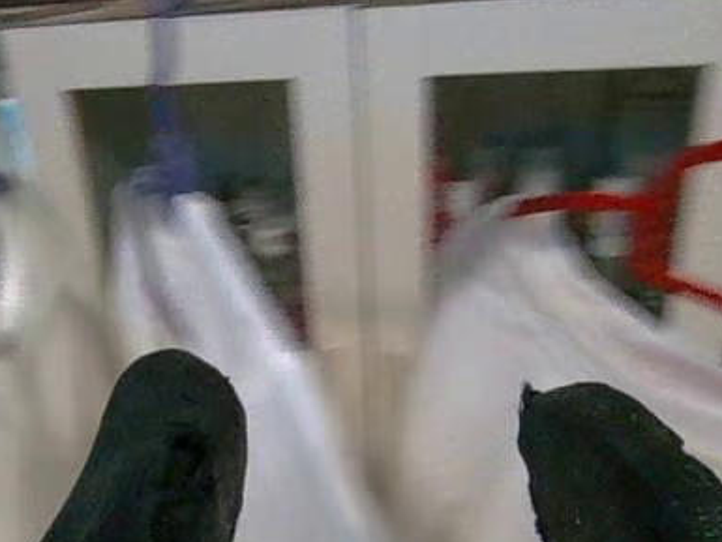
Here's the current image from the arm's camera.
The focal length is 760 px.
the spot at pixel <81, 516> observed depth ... 6.5 centimetres
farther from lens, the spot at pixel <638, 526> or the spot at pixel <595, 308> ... The spot at pixel <595, 308>
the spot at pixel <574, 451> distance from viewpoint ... 8.7 centimetres
